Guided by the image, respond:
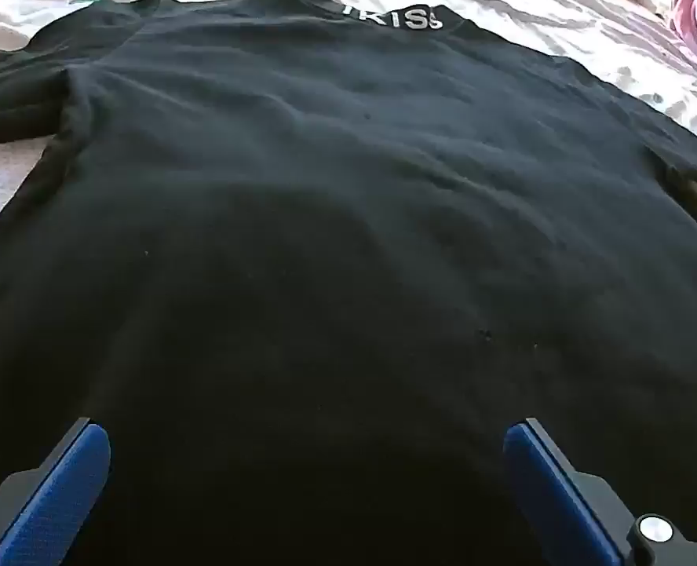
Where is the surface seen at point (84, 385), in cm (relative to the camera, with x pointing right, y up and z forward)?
(-7.7, -3.0, 12.5)

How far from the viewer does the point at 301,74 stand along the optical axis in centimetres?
28.0

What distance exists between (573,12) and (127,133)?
2.084 feet

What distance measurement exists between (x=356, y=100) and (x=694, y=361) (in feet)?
0.769

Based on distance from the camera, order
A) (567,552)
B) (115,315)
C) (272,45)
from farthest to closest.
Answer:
(272,45), (115,315), (567,552)

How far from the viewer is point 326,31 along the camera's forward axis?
0.322m

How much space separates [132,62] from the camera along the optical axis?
0.769 ft

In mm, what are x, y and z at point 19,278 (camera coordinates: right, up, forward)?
(-108, 2, 134)

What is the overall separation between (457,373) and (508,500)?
47 millimetres

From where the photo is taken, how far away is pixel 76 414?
0.120m

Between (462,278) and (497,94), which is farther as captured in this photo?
(497,94)

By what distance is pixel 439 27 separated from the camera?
0.375 meters

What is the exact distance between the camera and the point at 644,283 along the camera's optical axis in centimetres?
21.7

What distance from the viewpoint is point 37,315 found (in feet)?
0.425

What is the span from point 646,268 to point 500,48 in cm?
25.2

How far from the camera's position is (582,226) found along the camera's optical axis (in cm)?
23.3

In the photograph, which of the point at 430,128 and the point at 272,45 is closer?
the point at 430,128

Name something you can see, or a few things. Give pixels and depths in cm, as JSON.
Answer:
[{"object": "black long-sleeved sweater", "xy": [303, 233], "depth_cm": 17.5}]
